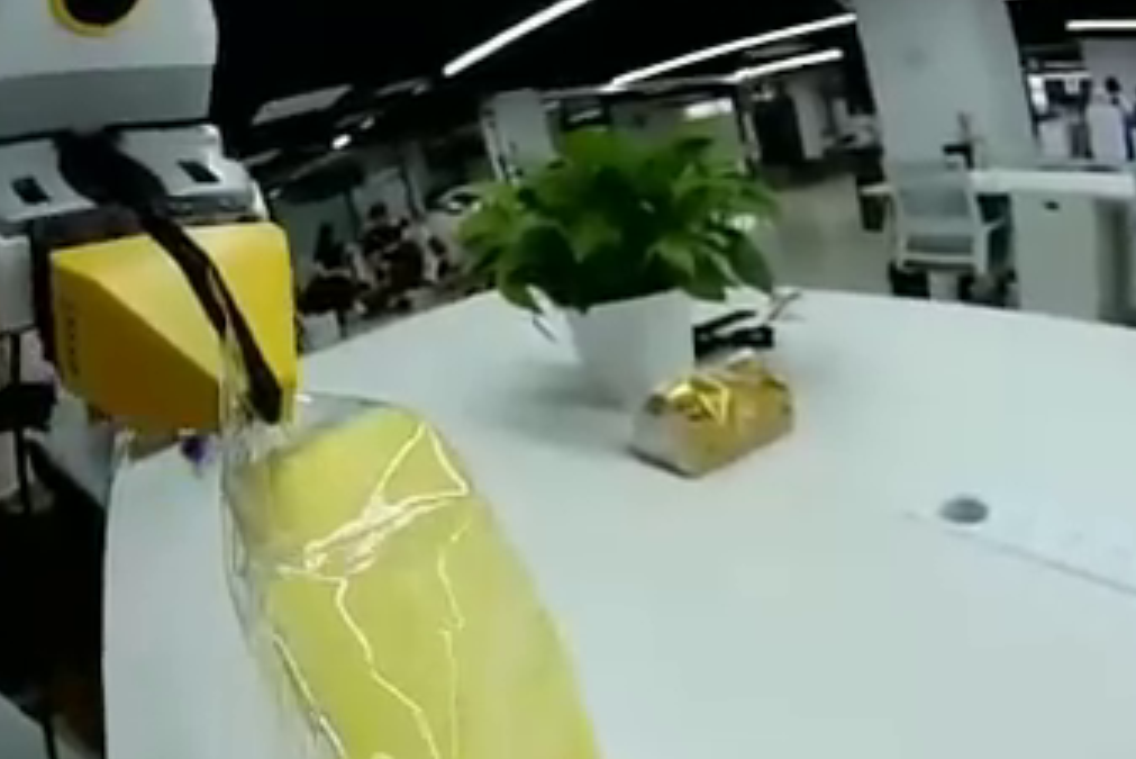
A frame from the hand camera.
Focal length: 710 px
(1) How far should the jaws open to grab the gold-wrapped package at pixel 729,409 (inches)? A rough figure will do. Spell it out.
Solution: Three inches.
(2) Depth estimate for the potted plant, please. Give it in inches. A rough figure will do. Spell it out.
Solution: Twenty-eight inches.
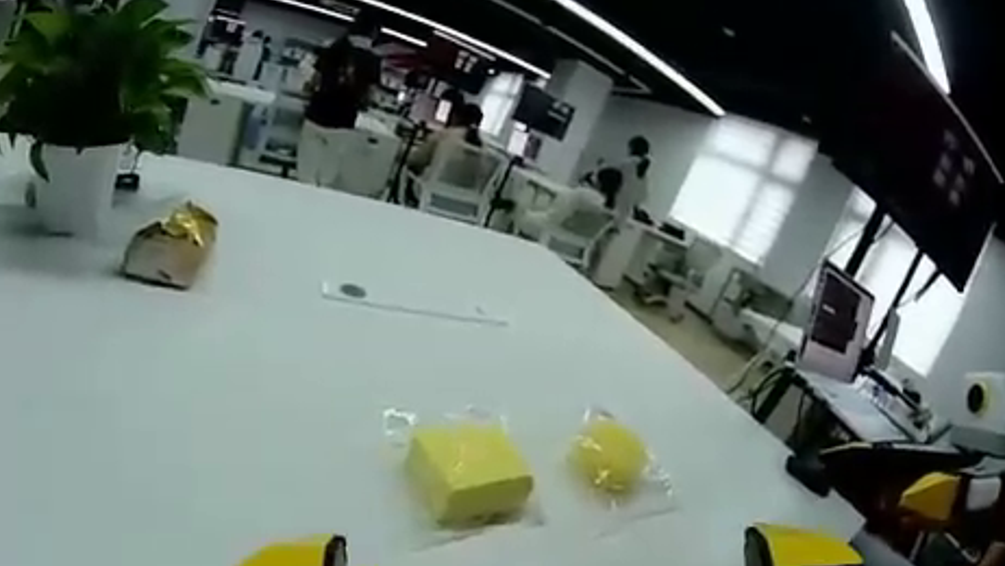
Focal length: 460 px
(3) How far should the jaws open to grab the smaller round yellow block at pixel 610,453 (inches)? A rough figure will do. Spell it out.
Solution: Three inches.
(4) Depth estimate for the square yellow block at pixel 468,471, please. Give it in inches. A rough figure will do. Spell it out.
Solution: Thirteen inches.
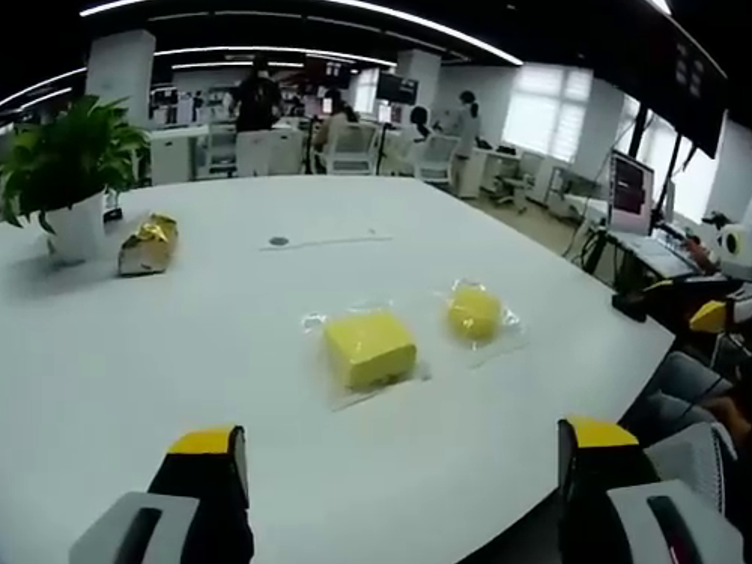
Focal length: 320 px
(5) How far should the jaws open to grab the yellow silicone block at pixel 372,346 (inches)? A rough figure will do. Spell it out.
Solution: Four inches.
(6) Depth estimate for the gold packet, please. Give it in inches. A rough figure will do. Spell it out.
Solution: Sixteen inches.
